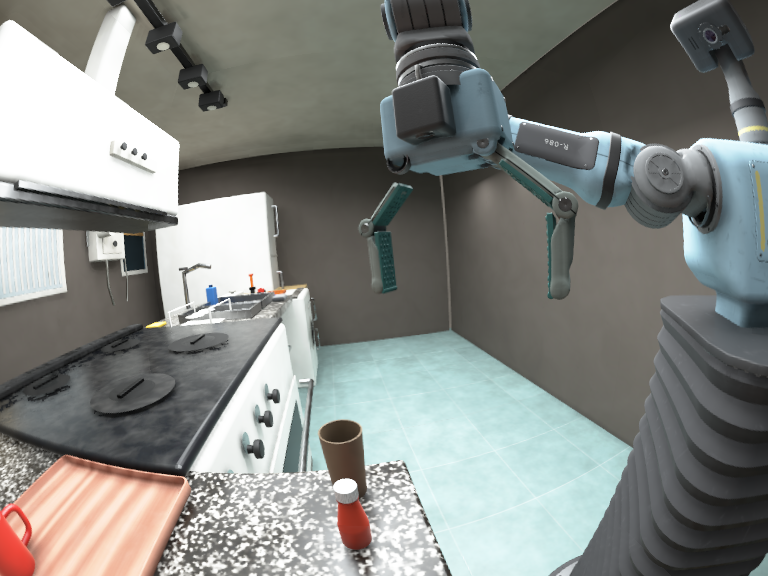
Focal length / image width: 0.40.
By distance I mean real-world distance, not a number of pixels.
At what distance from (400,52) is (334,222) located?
12.107 ft

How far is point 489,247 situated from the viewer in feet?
9.592

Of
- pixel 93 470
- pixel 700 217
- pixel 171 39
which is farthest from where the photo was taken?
pixel 171 39

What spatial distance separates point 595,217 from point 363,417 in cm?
209.0

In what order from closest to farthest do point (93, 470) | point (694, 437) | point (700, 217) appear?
point (694, 437) < point (700, 217) < point (93, 470)

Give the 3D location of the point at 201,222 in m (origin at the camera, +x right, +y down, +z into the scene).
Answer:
(-2.038, -0.731, 2.919)

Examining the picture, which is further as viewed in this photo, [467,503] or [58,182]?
[467,503]

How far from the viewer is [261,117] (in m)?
2.406

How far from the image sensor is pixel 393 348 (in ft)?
11.942

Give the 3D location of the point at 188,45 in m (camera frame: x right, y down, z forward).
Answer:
(-1.167, -1.448, 1.129)

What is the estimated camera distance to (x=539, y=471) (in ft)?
4.204

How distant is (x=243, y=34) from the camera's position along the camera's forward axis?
120.3 centimetres

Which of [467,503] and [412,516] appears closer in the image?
[412,516]

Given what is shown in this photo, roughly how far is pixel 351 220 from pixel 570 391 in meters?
3.086

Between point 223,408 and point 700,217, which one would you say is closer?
point 700,217

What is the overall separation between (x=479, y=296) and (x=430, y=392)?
4.347ft

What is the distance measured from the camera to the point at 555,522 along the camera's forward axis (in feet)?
2.995

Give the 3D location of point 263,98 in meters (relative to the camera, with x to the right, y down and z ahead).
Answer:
(-1.006, -1.582, 2.057)

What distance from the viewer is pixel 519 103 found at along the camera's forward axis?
78.70 inches

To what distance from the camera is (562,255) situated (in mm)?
145

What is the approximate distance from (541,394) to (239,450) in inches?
88.67

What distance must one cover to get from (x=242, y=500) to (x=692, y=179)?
2.336 feet

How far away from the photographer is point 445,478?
4.522 ft
